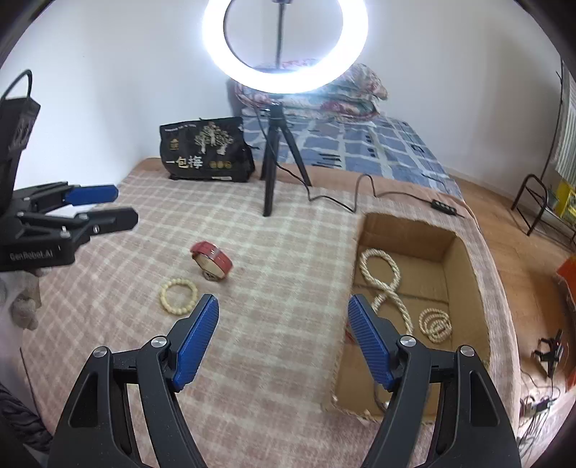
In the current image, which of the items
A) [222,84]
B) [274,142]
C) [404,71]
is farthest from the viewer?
[404,71]

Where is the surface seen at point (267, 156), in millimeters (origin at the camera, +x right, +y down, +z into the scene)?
(-28, -142, 364)

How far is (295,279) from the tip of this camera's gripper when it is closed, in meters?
0.160

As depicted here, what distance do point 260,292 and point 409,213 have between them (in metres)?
0.322

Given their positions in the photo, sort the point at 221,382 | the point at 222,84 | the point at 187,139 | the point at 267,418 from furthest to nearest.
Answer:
1. the point at 222,84
2. the point at 187,139
3. the point at 221,382
4. the point at 267,418

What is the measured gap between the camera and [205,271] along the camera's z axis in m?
0.292

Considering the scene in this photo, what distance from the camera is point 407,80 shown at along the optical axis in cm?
98.4

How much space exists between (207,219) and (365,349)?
354 millimetres

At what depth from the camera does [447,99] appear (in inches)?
37.19

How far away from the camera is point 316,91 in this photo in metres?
0.856

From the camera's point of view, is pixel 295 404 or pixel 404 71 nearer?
pixel 295 404

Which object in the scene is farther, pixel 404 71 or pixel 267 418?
pixel 404 71

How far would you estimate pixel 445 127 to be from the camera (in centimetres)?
108.2

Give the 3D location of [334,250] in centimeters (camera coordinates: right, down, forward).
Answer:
(7.7, 1.6, 32.5)

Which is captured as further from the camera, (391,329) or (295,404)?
(295,404)

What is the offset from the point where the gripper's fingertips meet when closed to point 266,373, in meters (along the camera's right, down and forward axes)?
(-0.019, 0.102, 0.070)

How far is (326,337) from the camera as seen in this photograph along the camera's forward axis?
0.744ft

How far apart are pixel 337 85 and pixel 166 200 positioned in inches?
34.32

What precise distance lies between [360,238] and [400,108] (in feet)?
4.482

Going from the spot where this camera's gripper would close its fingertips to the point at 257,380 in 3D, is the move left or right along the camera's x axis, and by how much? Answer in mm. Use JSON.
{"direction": "left", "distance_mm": 27}

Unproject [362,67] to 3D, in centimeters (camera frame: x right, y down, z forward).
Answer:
(35.2, -76.6, 72.2)

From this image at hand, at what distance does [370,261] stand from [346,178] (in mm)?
253

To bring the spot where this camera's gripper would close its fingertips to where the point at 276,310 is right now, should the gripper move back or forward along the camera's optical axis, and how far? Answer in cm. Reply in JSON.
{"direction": "forward", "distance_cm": 12.5}

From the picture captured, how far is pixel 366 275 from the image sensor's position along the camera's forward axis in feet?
0.882

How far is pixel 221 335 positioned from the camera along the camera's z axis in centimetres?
22.9

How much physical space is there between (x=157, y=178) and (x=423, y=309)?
63.8 cm

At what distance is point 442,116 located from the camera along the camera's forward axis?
104.2 centimetres
